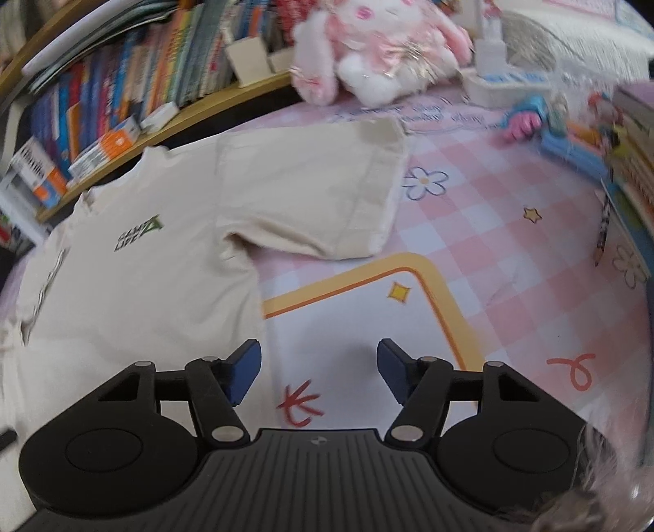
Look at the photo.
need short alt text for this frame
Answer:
A black two-fingered gripper over a pink checked table with a cream t-shirt, a plush toy and rows of books nearby.
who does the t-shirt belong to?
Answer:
Can't tell, nothing in the photo shows who owns it.
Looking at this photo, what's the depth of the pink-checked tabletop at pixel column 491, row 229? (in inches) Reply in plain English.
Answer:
The pink-checked tabletop at pixel column 491, row 229 appears at a camera distance of 7.5 inches.
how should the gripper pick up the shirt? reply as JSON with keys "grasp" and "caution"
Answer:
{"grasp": "pinch a sleeve hem or a raised fold of fabric, then lift slowly", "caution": "don't press the fingertips hard into the table or snag the cloth"}
